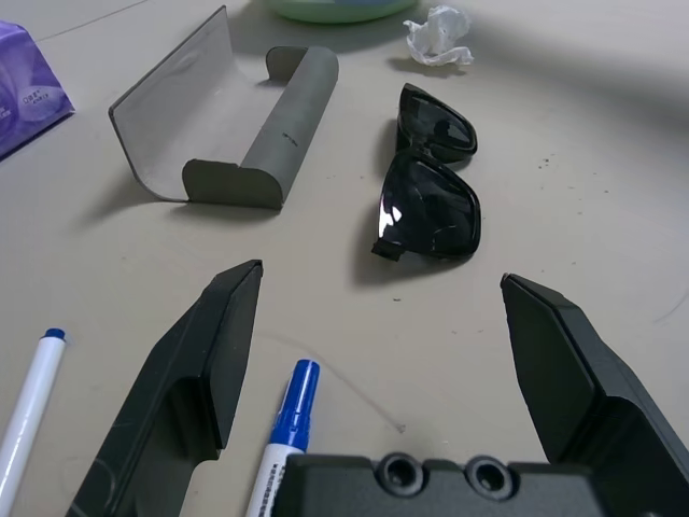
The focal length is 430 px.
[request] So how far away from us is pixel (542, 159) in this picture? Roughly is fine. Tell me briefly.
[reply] Estimated at 25 cm.
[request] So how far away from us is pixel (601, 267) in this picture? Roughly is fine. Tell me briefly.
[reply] Estimated at 19 cm.
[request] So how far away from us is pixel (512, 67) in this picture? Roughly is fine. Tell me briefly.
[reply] Estimated at 33 cm.
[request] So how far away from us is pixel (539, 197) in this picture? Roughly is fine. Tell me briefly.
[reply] Estimated at 23 cm.
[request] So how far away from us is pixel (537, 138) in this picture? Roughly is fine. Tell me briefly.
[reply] Estimated at 27 cm.
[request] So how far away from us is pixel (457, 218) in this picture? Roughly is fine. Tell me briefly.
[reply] Estimated at 21 cm.
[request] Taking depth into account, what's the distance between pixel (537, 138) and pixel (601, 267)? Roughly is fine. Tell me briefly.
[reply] About 11 cm apart.
